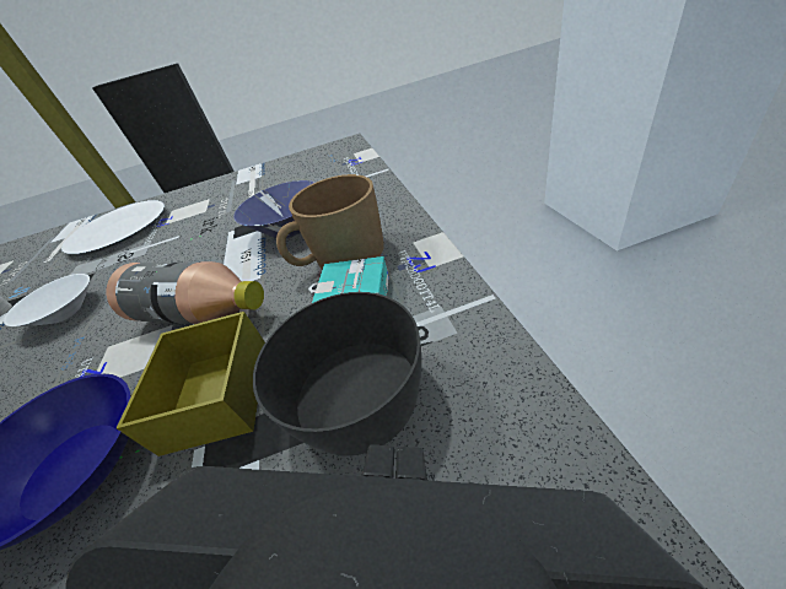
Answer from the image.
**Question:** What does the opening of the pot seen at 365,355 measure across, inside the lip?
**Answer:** 11.9 cm

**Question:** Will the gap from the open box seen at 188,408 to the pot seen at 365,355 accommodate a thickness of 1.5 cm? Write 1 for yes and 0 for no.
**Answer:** 1

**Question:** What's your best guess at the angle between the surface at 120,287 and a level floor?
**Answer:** 39 degrees

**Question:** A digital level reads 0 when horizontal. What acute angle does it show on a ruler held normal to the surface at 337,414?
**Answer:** 90 degrees

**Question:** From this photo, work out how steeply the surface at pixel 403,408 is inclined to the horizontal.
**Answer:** 80 degrees

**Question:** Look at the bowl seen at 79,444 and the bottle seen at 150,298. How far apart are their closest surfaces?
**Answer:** 7.6 cm

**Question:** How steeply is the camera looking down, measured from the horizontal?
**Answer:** 41 degrees

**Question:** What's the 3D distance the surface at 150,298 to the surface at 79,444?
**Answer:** 14.2 cm

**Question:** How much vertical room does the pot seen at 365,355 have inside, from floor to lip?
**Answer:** 5.5 cm

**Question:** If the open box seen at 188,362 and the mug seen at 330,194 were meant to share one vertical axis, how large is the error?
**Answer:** 22.4 cm

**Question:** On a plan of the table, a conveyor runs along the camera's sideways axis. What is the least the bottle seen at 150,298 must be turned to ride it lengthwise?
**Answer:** 15 degrees

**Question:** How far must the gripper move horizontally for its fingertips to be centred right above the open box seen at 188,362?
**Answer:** 22.0 cm

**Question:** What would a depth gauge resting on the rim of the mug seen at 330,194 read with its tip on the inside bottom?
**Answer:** 7.7 cm

